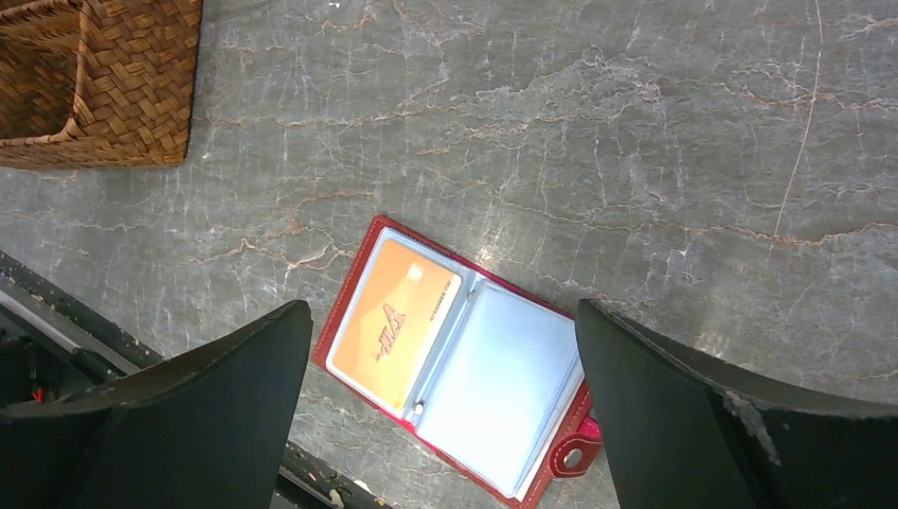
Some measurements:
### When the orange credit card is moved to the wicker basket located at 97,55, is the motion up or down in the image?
Up.

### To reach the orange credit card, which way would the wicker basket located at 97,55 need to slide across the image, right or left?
Right.

